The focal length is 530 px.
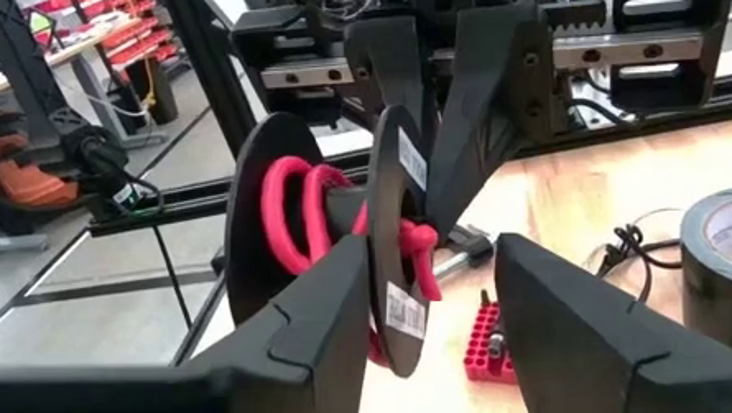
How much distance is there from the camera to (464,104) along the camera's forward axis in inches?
6.59

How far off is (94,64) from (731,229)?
13.030 feet

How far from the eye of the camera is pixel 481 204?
0.555m

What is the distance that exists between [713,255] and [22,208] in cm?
331.0

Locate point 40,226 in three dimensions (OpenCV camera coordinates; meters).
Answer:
(-1.812, 0.106, 3.009)

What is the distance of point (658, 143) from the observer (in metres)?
0.552

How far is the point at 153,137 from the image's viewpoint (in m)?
3.740

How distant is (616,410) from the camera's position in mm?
63

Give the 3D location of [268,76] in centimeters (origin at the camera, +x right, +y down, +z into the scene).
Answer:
(-4.1, -5.6, 22.6)

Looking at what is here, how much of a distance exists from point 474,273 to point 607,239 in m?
0.118

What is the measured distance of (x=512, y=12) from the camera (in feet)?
0.555

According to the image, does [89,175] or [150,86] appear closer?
[89,175]

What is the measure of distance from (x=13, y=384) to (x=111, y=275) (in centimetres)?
253.1

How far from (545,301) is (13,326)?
8.532ft

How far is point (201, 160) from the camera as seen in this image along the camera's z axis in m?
3.182

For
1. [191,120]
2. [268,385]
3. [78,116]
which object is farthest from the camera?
[191,120]

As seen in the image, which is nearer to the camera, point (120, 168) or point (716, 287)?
point (716, 287)

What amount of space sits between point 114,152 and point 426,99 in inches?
26.60

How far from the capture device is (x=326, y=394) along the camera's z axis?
0.215 feet

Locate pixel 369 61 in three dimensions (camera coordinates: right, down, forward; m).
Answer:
(0.001, -0.053, 0.192)

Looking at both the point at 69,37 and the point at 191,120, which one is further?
the point at 191,120

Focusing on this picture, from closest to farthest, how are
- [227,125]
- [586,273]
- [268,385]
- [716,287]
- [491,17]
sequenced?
1. [268,385]
2. [586,273]
3. [491,17]
4. [716,287]
5. [227,125]

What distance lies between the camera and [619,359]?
6.2cm
